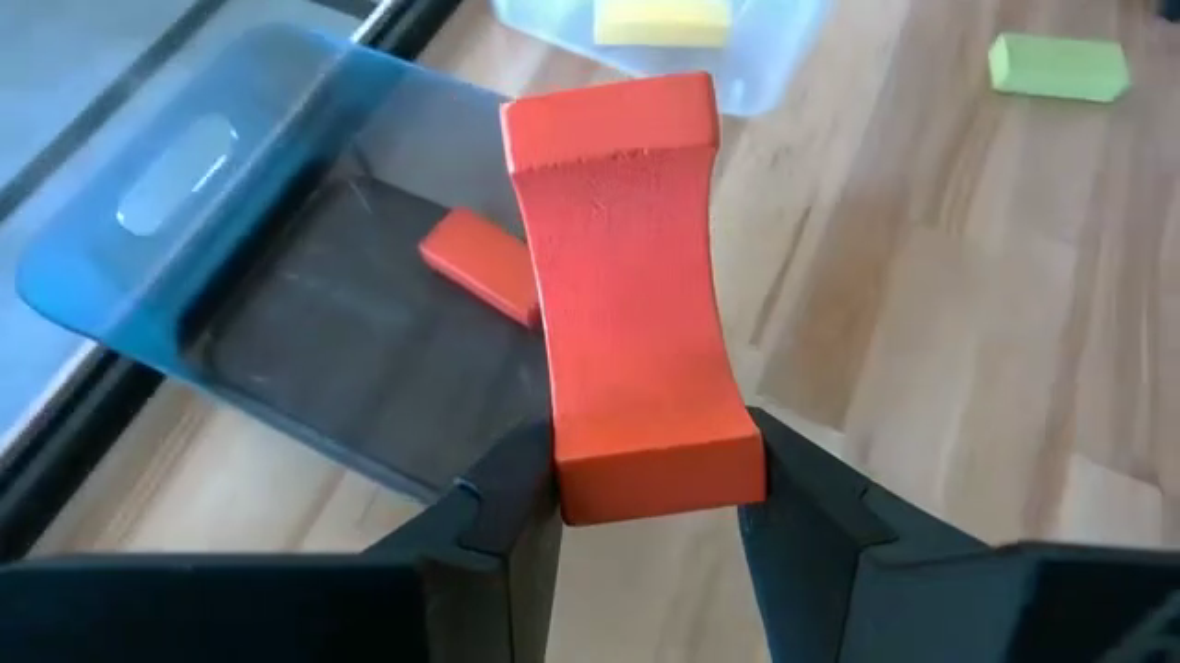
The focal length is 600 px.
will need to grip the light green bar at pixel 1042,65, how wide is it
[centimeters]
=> 3.2cm
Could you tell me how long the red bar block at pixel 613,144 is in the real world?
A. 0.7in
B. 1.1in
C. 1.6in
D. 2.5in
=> D.
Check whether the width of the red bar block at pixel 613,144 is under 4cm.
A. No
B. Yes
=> B.
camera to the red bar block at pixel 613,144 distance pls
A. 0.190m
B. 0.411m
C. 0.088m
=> C.
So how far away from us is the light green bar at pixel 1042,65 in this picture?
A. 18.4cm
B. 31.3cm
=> B.
